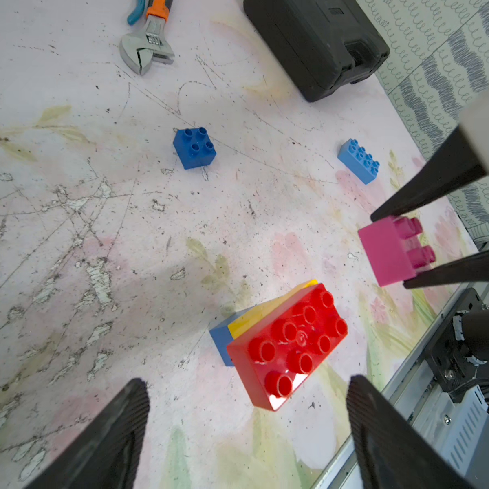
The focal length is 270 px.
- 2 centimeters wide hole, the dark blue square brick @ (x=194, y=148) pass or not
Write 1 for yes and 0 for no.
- 0
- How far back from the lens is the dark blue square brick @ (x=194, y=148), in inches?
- Estimated at 11 inches.
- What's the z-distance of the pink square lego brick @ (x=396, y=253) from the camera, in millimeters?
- Approximately 142 millimeters.
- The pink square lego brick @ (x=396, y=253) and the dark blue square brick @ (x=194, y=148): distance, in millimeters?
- My estimate is 205 millimeters.
